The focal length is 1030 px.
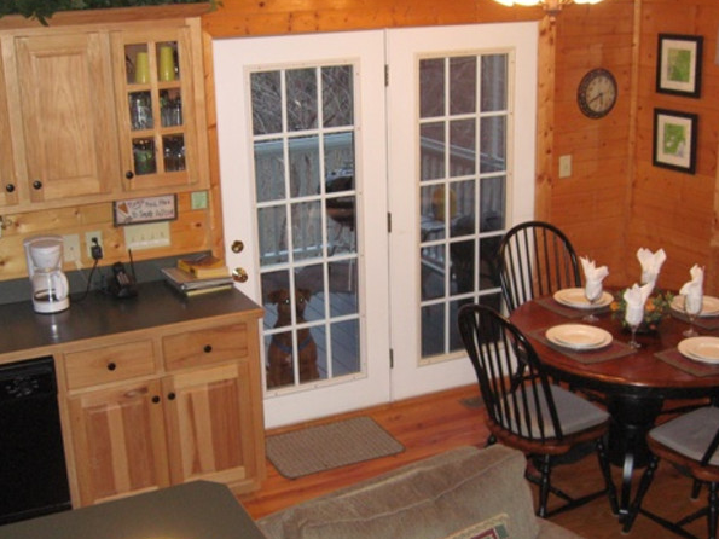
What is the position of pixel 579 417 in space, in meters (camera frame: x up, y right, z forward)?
(-0.59, 0.87, 4.09)

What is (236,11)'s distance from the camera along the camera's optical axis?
4.51 metres

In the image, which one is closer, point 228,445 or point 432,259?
point 228,445

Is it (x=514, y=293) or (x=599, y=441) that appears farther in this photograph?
(x=514, y=293)

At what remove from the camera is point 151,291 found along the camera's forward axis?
14.5ft

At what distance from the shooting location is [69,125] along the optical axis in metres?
3.98

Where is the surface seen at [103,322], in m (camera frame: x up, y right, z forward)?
(-0.21, -1.01, 4.04)

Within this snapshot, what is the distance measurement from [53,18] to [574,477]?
9.47 feet

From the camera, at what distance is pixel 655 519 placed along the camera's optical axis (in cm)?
410

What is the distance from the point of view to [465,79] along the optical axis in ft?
16.8

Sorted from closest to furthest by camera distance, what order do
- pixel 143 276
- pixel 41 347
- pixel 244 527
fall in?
1. pixel 244 527
2. pixel 41 347
3. pixel 143 276

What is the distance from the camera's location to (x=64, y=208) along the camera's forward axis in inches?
170

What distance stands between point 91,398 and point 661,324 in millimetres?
2336

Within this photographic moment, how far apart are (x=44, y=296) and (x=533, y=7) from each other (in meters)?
2.74

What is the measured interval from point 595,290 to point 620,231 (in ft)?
4.66

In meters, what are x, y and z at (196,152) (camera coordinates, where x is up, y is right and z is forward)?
(0.48, -0.67, 4.20)

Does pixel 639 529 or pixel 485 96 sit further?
pixel 485 96

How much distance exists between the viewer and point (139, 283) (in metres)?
4.55

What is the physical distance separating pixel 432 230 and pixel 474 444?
1.10 meters

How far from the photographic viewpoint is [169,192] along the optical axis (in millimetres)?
4209

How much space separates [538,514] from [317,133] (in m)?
1.97

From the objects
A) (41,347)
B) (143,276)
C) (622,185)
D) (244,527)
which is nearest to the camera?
(244,527)

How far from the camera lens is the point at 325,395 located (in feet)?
16.9
